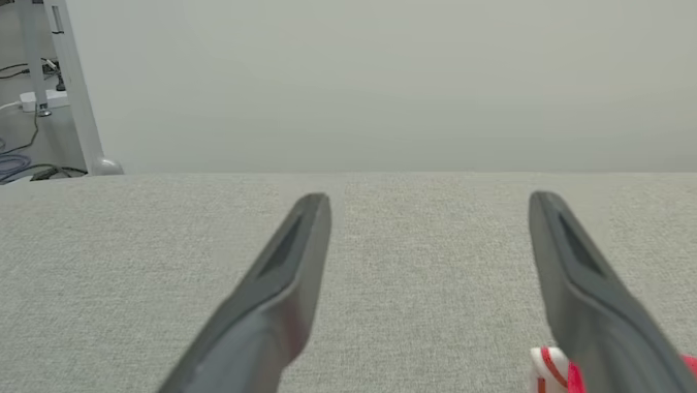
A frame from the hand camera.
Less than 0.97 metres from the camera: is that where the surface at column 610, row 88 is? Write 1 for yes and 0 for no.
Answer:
1
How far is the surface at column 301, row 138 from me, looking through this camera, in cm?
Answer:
72.5
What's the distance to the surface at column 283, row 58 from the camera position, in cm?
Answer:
66.4
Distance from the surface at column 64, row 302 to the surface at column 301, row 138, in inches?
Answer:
17.2
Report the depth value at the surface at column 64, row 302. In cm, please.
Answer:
32.8
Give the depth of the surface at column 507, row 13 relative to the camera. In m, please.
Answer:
0.605
